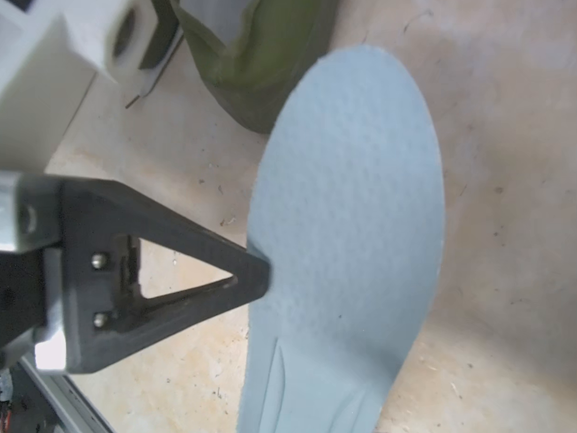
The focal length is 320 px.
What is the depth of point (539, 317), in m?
0.148
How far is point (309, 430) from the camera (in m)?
0.156
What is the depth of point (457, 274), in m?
0.164
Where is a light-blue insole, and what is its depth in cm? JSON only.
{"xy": [345, 228], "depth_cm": 12.2}
